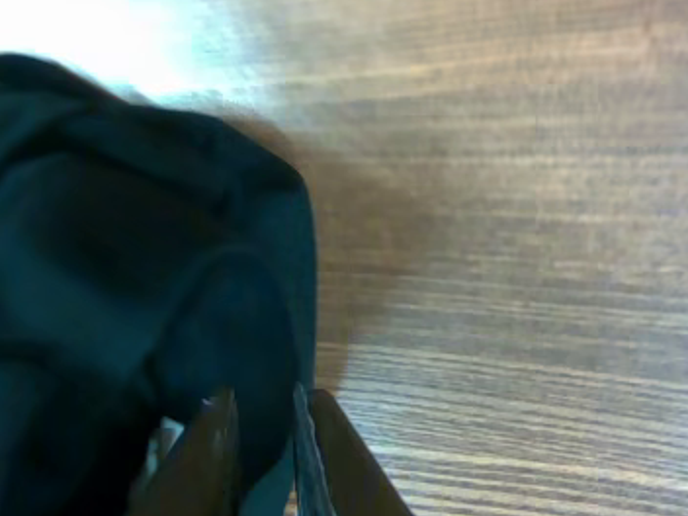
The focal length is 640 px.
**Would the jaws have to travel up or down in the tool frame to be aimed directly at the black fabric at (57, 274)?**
Down.

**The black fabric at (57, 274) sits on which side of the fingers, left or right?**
Left.

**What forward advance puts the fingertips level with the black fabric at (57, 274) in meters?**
0.101 m.

